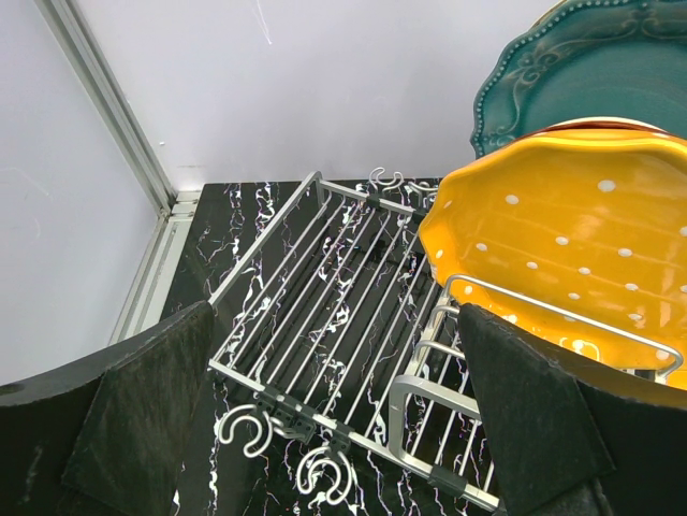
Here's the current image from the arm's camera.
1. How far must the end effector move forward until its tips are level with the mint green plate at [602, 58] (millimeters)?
Around 196 mm
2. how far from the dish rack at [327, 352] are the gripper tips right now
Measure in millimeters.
Around 378 mm
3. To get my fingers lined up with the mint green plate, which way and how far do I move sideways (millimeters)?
Right by 170 mm
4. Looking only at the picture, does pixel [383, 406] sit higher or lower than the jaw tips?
Lower
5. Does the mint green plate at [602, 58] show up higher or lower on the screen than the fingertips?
Higher
